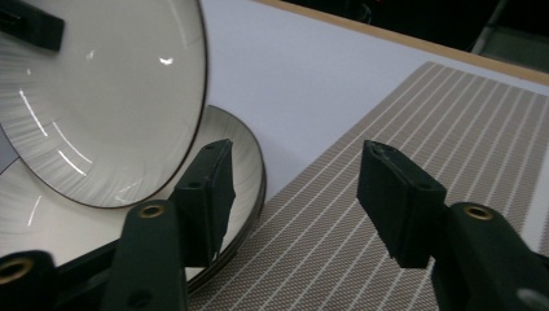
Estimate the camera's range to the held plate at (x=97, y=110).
approximately 7.9 in
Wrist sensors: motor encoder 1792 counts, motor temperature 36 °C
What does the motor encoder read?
The motor encoder reads 1792 counts.
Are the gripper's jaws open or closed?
Open
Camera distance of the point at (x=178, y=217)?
approximately 3.0 in
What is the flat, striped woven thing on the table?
It looks like a placemat.
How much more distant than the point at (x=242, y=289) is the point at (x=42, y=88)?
approximately 1.4 in
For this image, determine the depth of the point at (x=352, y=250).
approximately 7.4 in
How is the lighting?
Rather dim, with some glare
